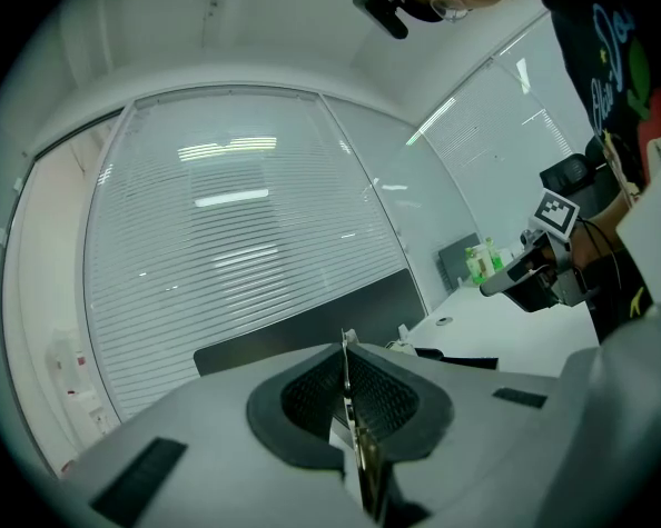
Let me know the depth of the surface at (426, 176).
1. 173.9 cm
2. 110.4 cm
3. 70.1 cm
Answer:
2.
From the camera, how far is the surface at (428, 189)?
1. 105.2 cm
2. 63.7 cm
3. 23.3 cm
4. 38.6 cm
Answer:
1.
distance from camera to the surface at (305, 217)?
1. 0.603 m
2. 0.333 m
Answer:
1.
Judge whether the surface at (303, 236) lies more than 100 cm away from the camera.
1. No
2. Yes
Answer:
1.
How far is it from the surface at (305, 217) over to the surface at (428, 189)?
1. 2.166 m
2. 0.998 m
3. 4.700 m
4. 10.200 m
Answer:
2.
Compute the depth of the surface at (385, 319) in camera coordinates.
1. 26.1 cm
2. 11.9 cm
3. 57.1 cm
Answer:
3.
